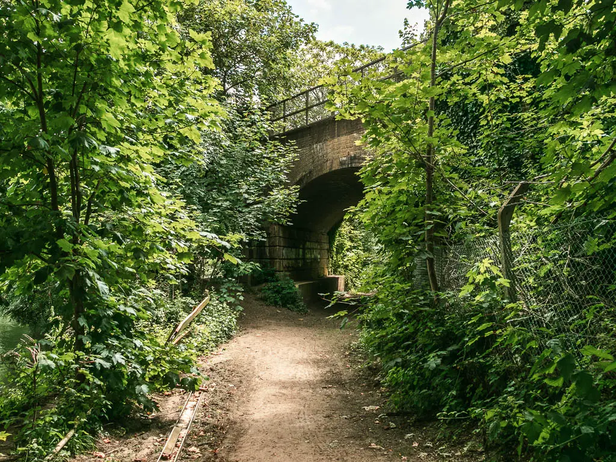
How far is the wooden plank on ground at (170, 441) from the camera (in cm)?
390.4
